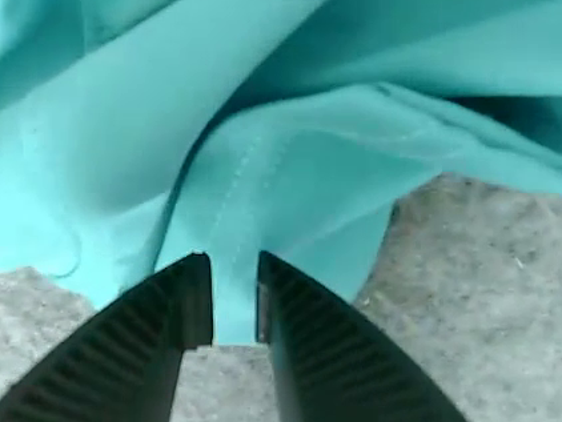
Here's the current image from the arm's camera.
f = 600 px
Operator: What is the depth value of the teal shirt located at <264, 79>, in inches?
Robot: The camera is 4.9 inches from the teal shirt located at <264, 79>.
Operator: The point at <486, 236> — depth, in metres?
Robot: Roughly 0.162 metres.
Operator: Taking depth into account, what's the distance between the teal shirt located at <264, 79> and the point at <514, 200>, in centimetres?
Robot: They're about 7.1 centimetres apart.
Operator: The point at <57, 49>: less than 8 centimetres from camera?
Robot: no
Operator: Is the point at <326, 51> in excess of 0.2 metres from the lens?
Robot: no
